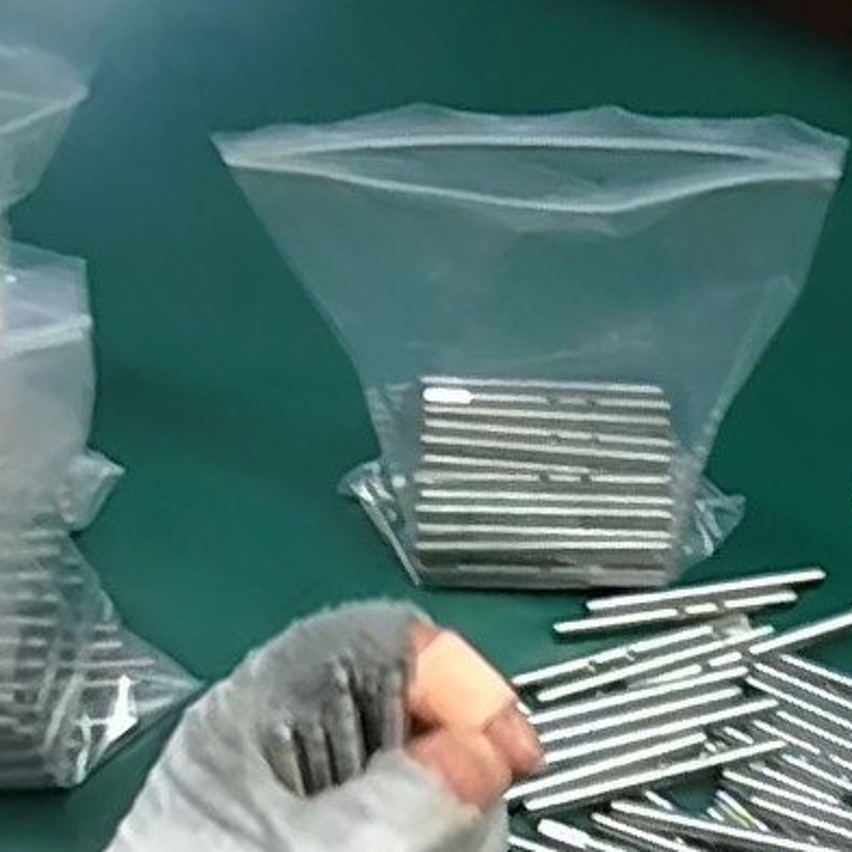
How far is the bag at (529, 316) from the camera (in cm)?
35.3
